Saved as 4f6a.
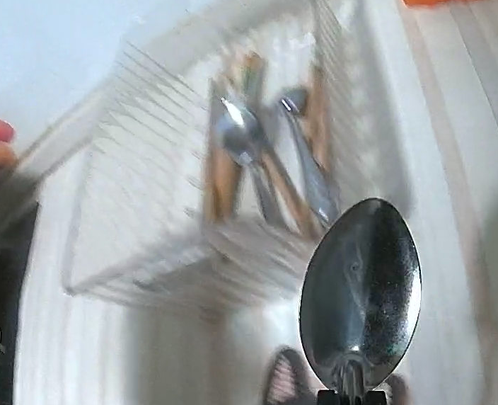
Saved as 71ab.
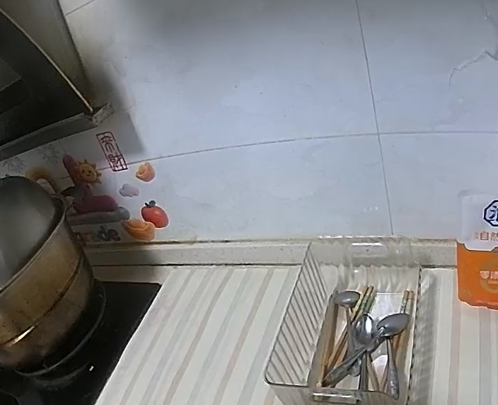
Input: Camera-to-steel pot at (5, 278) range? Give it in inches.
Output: 22.8 inches
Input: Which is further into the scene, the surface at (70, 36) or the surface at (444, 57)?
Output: The surface at (70, 36)
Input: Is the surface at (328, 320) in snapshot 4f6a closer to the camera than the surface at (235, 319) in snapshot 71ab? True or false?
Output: True
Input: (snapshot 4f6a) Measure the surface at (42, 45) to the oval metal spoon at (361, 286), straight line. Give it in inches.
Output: 19.2 inches
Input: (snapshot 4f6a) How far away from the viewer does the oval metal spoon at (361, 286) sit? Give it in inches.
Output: 4.9 inches
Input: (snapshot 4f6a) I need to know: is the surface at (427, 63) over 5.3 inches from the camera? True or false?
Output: True
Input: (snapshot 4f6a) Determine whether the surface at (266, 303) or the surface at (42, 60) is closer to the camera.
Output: The surface at (266, 303)
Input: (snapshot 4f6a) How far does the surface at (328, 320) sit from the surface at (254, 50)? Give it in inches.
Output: 13.8 inches
